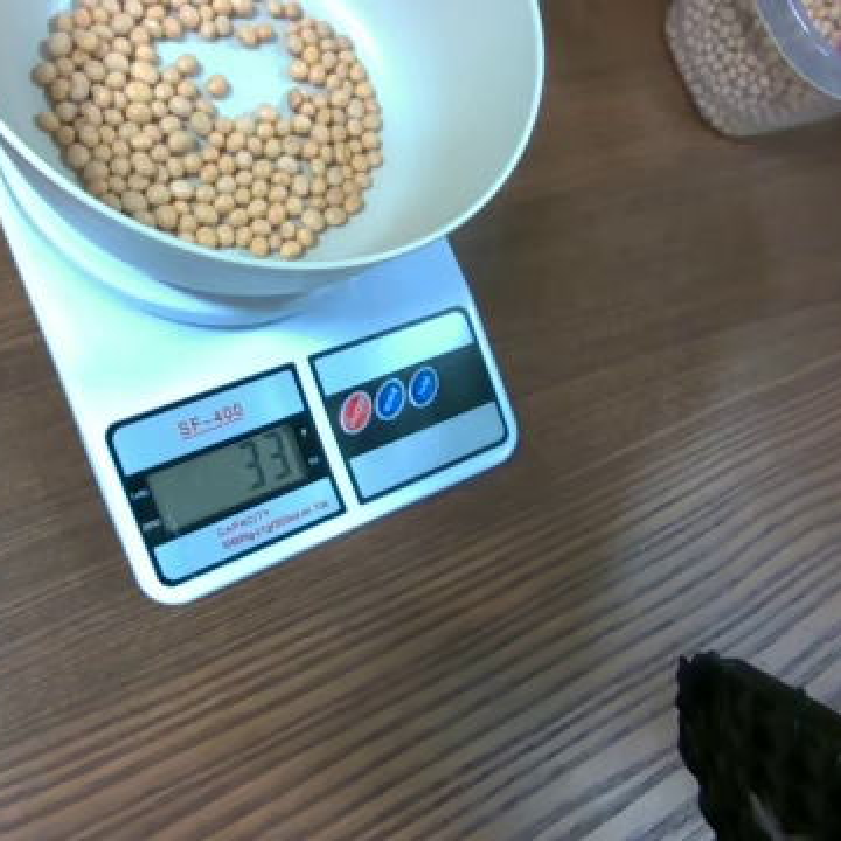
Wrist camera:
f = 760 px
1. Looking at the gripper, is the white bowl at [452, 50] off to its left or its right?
right
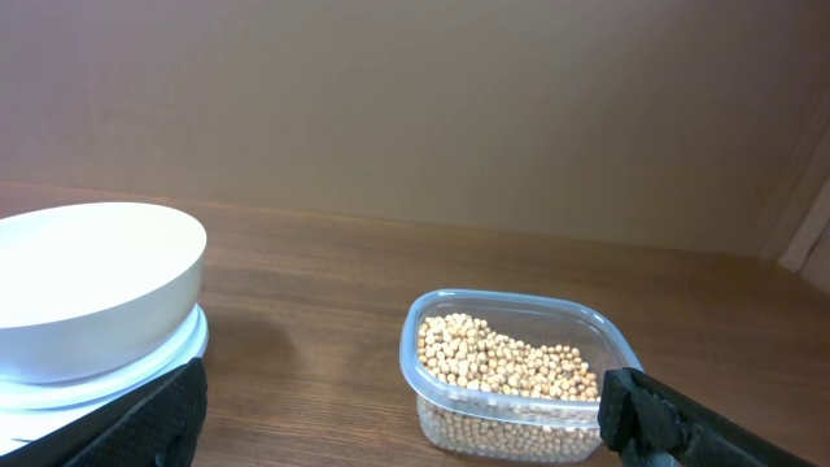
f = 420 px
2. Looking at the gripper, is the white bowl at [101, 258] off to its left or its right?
left
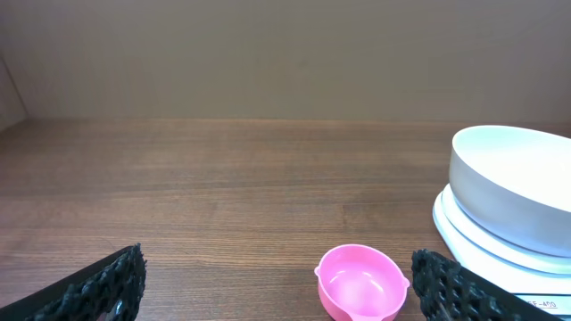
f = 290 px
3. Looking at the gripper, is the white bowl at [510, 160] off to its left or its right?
right
